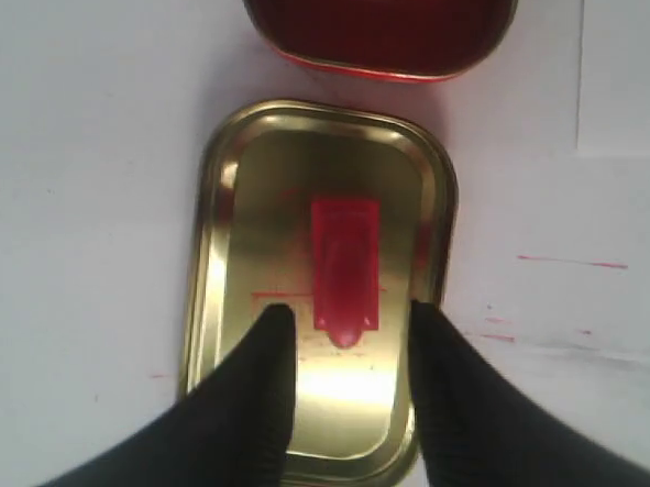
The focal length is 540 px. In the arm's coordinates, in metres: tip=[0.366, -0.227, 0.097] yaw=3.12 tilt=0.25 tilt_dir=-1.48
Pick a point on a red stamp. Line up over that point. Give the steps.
Red stamp: at (346, 270)
Spot straight below the gripper: (353, 305)
Gap right in the image ≈ -0.001 m
Gap up in the image ≈ 0.008 m
Image right, in the arm's axes = (cos(yaw), sin(yaw)) = (cos(3.12), sin(3.12)) = (-1.000, 0.022)
Image up, in the arm's axes = (-sin(yaw), cos(yaw)) = (-0.022, -1.000)
Move = gap right · image right + gap up · image up = -0.001 · (-1.000, 0.022) + 0.008 · (-0.022, -1.000) = (0.001, -0.008) m
Target = tip + move = (0.366, -0.227) + (0.001, -0.008) = (0.367, -0.235) m
Distance to move = √(0.001² + (-0.008)²) = 0.008 m
Lined up before the move (within 0.02 m)? 0.008 < 0.02, so yes
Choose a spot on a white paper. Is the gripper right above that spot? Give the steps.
White paper: at (638, 57)
Spot straight below the gripper: (353, 305)
Gap right in the image ≈ 0.095 m
Gap up in the image ≈ 0.072 m
Image right, in the arm's axes = (cos(yaw), sin(yaw)) = (cos(3.12), sin(3.12)) = (-1.000, 0.022)
Image up, in the arm's axes = (-sin(yaw), cos(yaw)) = (-0.022, -1.000)
Move = gap right · image right + gap up · image up = 0.095 · (-1.000, 0.022) + 0.072 · (-0.022, -1.000) = (-0.097, -0.070) m
Target = tip + move = (0.366, -0.227) + (-0.097, -0.070) = (0.269, -0.297) m
Distance to move = √((-0.097)² + (-0.070)²) = 0.120 m
Lined up (within 0.02 m)? 0.120 ≥ 0.02, so no
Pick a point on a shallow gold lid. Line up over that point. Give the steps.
Shallow gold lid: at (253, 191)
Spot straight below the gripper: (353, 305)
Gap right in the image ≈ -0.035 m
Gap up in the image ≈ 0.026 m
Image right, in the arm's axes = (cos(yaw), sin(yaw)) = (cos(3.12), sin(3.12)) = (-1.000, 0.022)
Image up, in the arm's axes = (-sin(yaw), cos(yaw)) = (-0.022, -1.000)
Move = gap right · image right + gap up · image up = -0.035 · (-1.000, 0.022) + 0.026 · (-0.022, -1.000) = (0.034, -0.027) m
Target = tip + move = (0.366, -0.227) + (0.034, -0.027) = (0.400, -0.254) m
Distance to move = √(0.034² + (-0.027)²) = 0.043 m
Lined up before the move (within 0.02 m)? 0.043 ≥ 0.02, so no
